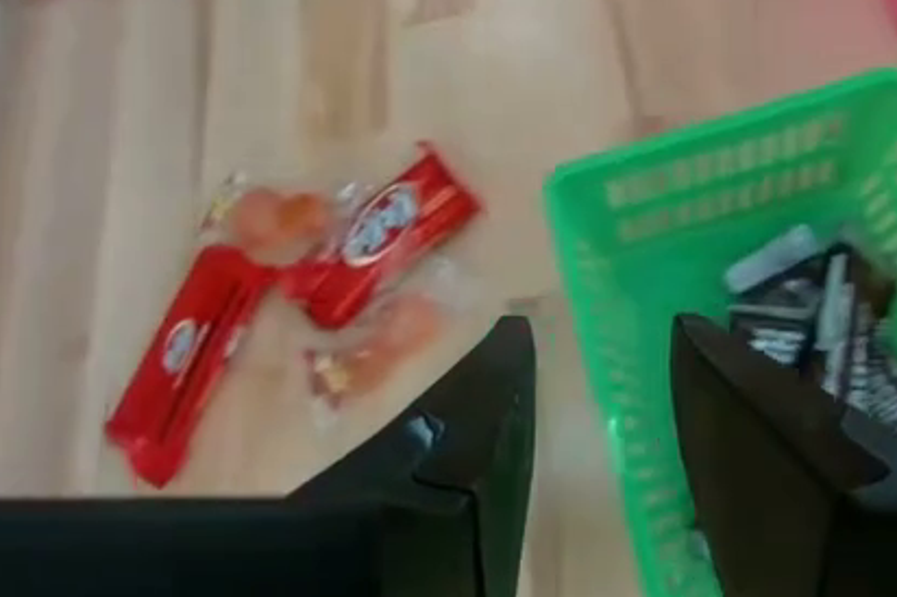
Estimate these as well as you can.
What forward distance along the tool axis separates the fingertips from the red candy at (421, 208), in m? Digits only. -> 0.157
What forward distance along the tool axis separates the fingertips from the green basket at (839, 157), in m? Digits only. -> 0.129
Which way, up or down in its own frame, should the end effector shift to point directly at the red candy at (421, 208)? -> down
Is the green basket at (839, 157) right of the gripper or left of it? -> right
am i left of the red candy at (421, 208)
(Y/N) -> N.
